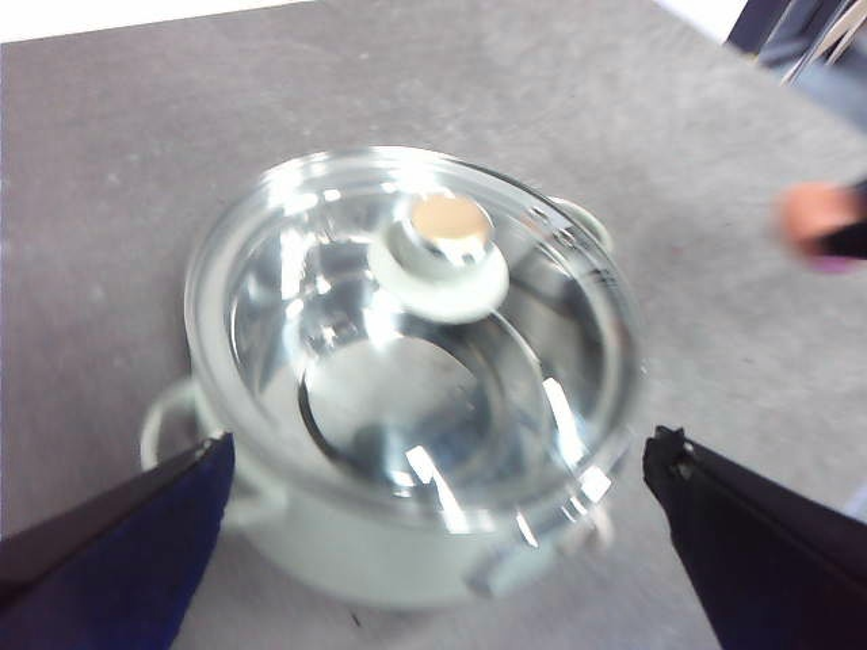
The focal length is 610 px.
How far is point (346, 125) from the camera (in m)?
0.63
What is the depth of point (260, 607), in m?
0.35
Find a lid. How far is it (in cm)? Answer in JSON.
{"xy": [470, 382], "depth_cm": 44.4}
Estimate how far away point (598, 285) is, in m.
0.37
